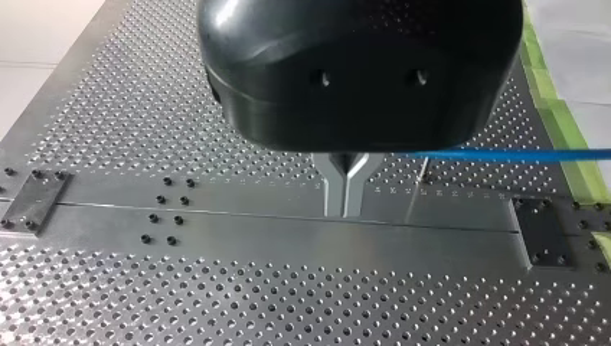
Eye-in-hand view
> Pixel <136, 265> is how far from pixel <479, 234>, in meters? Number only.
0.405
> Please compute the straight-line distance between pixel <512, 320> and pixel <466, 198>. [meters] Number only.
0.165
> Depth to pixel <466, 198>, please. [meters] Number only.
0.568
